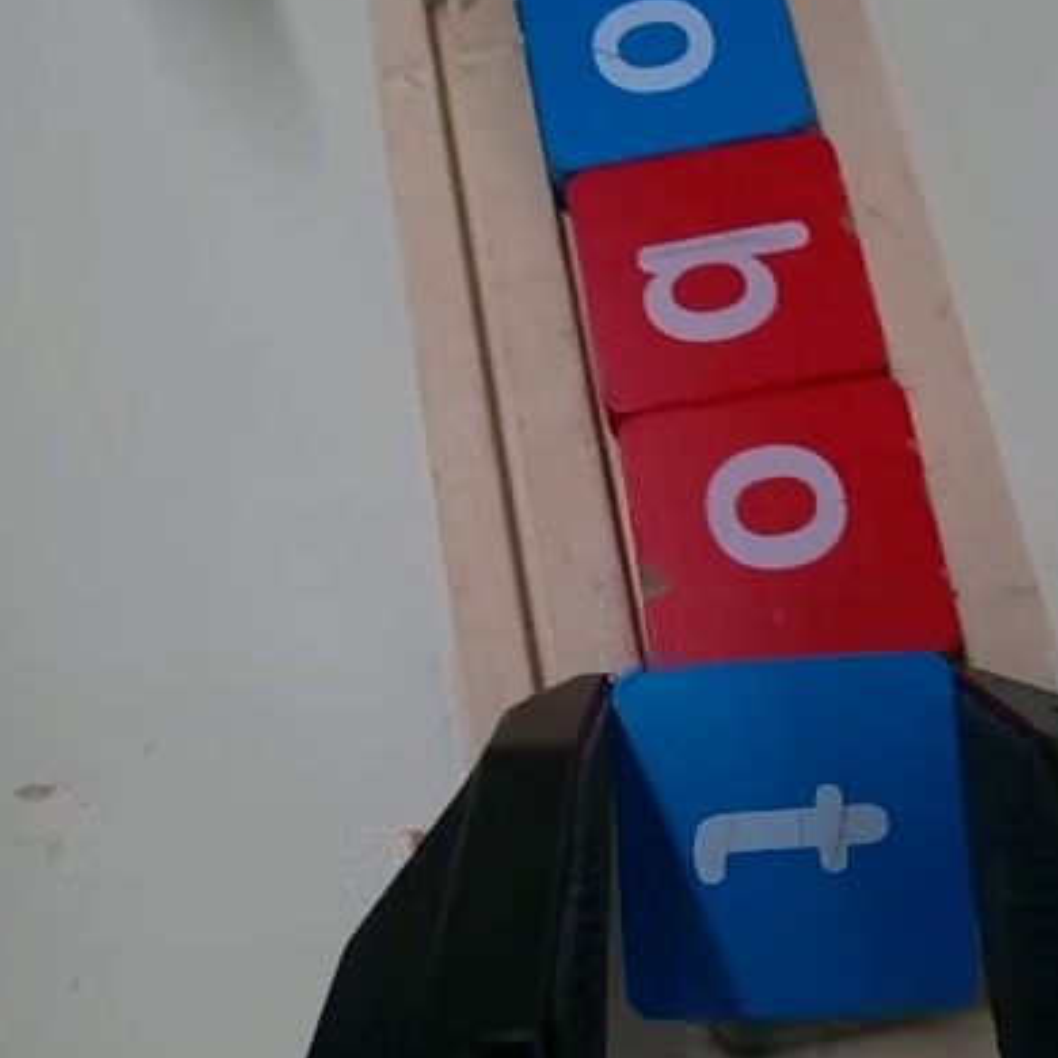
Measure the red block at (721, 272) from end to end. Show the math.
True size ≈ 2.9 cm
Edges: (585, 295), (858, 250)
Apparent size = √((858 − 585)² + (295 − 250)²) = 277 px
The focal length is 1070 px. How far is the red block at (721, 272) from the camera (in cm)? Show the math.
Distance = focal length × true size / apparent size = 1070 × 2.9 / 277 = 11.2 cm
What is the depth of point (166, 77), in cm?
15.3
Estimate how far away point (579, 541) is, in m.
0.116
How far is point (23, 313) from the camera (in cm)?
14.5
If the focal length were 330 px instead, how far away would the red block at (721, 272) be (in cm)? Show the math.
Distance = focal length × true size / apparent size = 330 × 2.9 / 277 = 3.5 cm
